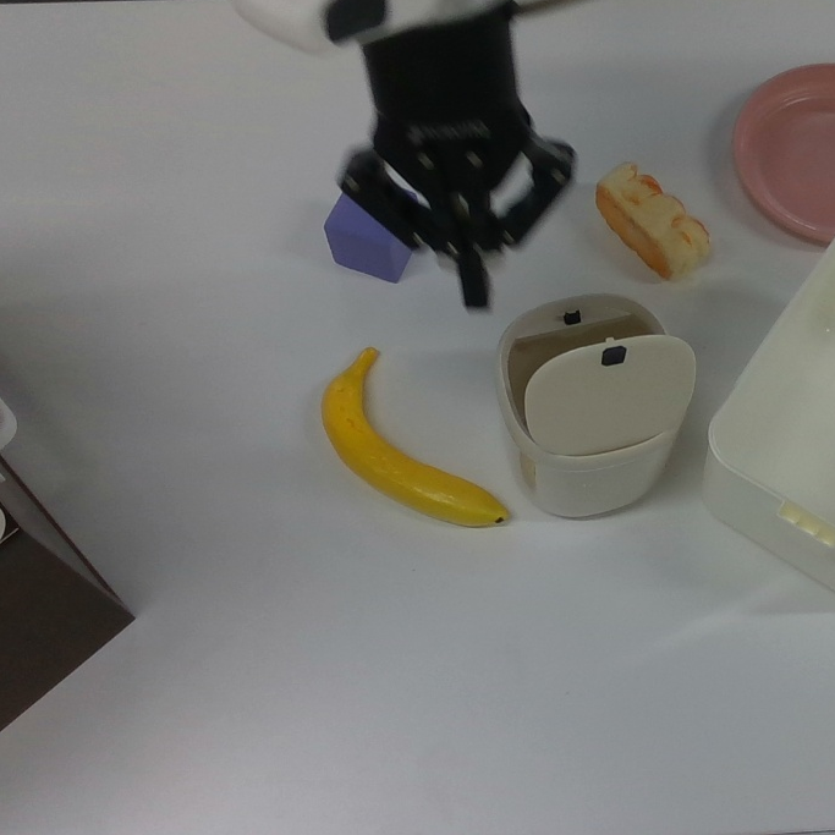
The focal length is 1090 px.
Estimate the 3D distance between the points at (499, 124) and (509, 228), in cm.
6.1
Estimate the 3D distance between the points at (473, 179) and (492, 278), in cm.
7.1
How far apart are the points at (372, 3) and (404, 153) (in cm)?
10.9
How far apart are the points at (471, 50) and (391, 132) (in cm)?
7.3
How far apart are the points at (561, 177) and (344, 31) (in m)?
0.145
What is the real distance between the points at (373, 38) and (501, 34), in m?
0.060
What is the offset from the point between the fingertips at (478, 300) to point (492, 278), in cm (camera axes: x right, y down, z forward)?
0.9, -1.1, -1.9
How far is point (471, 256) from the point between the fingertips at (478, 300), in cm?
3.7
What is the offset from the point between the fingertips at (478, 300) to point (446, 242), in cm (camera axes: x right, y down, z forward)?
-1.4, -2.8, -3.9
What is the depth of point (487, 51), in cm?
51.2
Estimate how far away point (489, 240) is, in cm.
59.5
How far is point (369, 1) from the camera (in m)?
0.462
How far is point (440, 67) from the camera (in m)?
0.506
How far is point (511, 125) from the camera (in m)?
0.551
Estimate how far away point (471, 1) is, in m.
0.485
